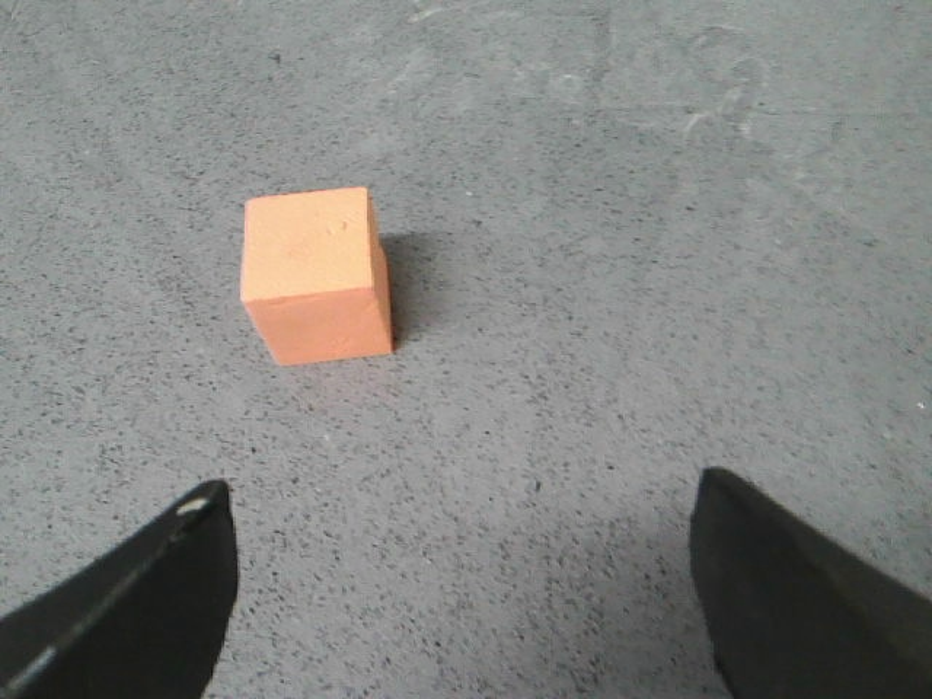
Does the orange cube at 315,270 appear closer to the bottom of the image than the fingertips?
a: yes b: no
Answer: b
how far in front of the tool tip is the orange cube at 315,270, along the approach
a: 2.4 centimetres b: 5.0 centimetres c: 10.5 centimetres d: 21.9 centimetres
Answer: d
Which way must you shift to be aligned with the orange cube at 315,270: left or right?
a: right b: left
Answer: b
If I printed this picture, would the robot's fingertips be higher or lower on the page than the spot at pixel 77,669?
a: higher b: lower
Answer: a
